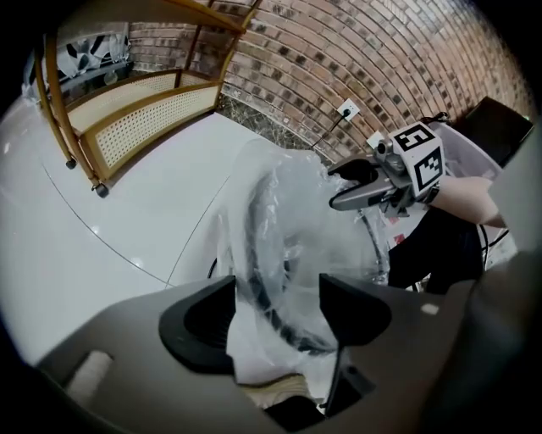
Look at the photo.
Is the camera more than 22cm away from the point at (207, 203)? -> yes
